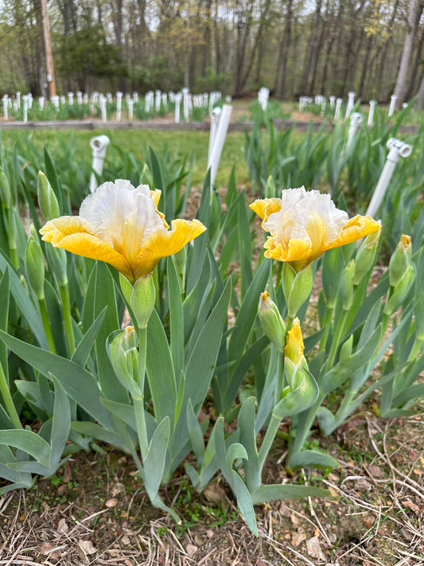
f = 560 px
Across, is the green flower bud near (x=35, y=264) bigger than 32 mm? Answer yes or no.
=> No
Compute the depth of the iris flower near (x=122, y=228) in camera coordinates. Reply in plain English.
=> Roughly 362 mm.
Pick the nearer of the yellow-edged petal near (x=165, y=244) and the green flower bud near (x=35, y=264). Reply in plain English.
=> Closer: the yellow-edged petal
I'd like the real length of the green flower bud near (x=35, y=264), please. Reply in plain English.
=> It's about 70 mm long.
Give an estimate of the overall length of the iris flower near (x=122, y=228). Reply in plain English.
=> around 101 mm
